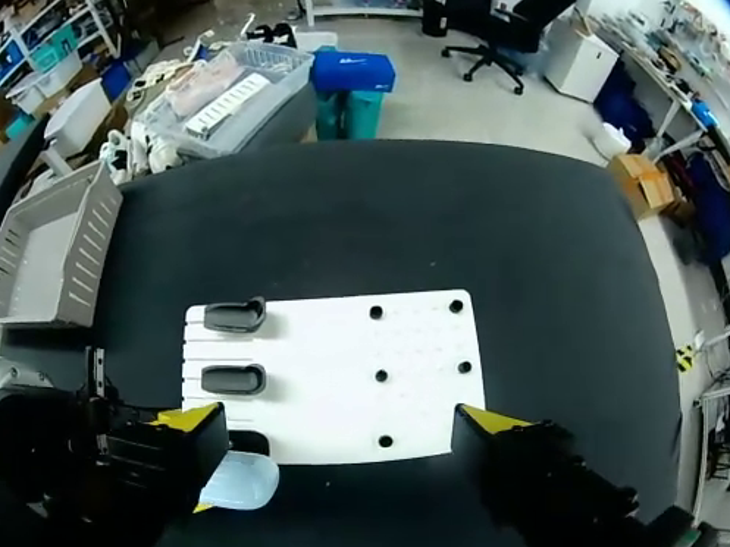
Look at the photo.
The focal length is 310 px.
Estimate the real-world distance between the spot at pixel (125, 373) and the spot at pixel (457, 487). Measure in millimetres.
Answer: Straight line: 383 millimetres.
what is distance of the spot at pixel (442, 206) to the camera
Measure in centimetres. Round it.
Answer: About 36 centimetres.
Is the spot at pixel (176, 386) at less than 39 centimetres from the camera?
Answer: yes
